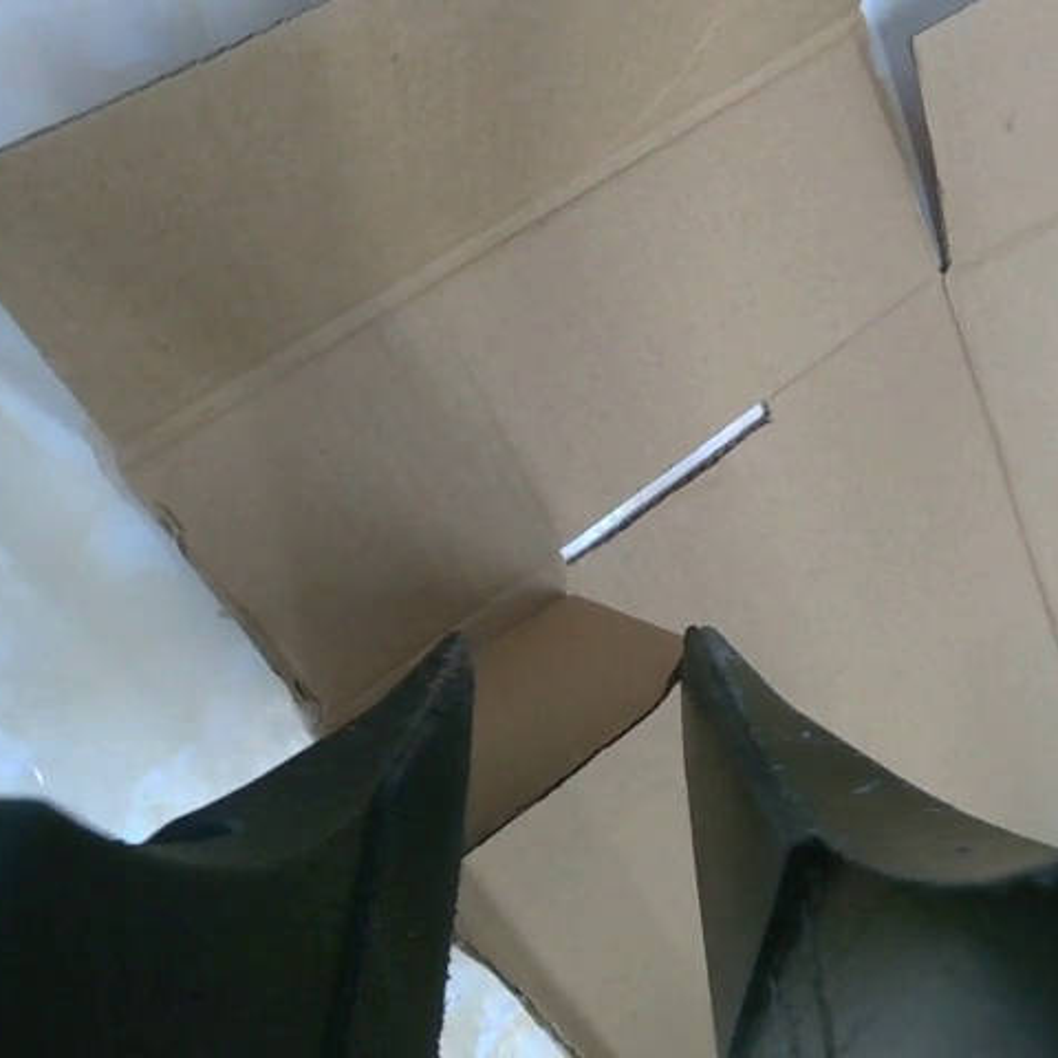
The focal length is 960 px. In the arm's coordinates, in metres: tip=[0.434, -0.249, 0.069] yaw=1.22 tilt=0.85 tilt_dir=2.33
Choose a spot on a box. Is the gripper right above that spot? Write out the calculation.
Box: at (472, 243)
Spot straight below the gripper: (480, 598)
Offset right in the image ≈ -0.002 m
Offset up in the image ≈ 0.067 m
Image right, in the arm's axes = (cos(yaw), sin(yaw)) = (cos(1.22), sin(1.22)) = (0.344, 0.939)
Image up, in the arm's axes = (-sin(yaw), cos(yaw)) = (-0.939, 0.344)
Move = offset right × image right + offset up × image up = -0.002 × (0.344, 0.939) + 0.067 × (-0.939, 0.344) = (-0.064, 0.021) m
New position = tip + move = (0.434, -0.249) + (-0.064, 0.021) = (0.370, -0.228) m
Length of the move = √((-0.064)² + 0.021²) = 0.067 m
Lined up (within 0.02 m)? 0.067 ≥ 0.02, so no
